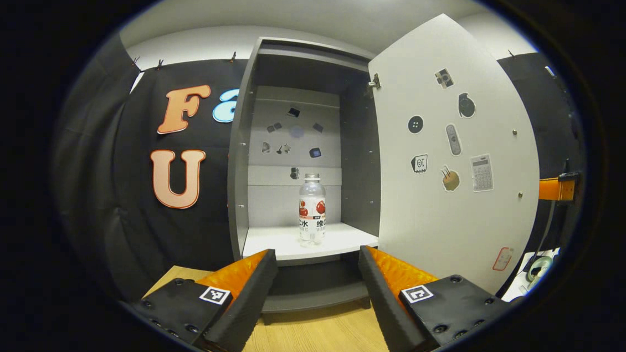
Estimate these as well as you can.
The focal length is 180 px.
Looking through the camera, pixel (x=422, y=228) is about 11.4 in away.
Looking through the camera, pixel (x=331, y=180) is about 27.0 in away.
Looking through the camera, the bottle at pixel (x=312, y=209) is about 15.3 in away.
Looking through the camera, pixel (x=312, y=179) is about 16.0 in away.
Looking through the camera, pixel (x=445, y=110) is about 9.1 in away.
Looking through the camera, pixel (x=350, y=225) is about 23.9 in away.
